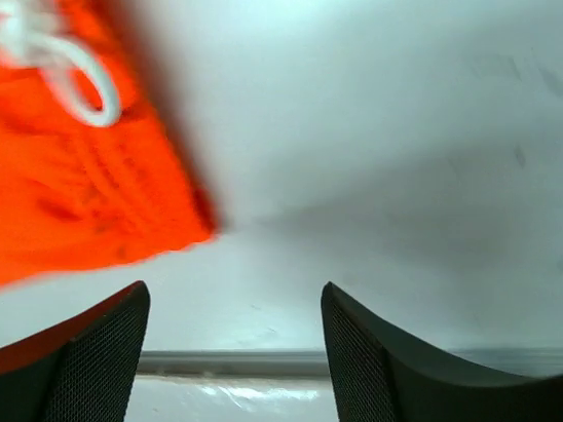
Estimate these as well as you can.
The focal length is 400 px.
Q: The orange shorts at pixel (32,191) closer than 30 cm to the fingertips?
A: Yep.
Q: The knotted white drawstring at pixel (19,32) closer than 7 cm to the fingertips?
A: Nope.
